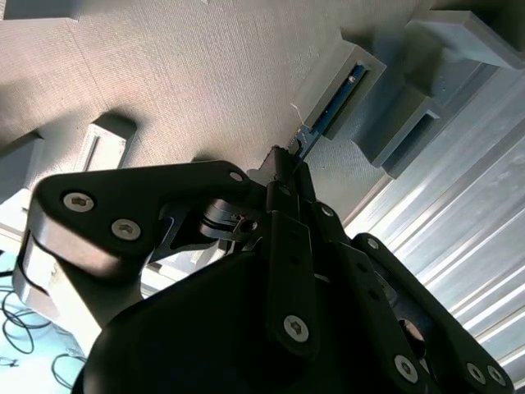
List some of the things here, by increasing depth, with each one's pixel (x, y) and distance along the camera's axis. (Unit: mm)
1. gray plastic block: [463, 33], 106 mm
2. gray plastic block: [341, 56], 127 mm
3. gray plastic block: [413, 119], 131 mm
4. gray plastic block: [107, 143], 150 mm
5. gray plastic block: [19, 160], 151 mm
6. black cable: [15, 318], 1315 mm

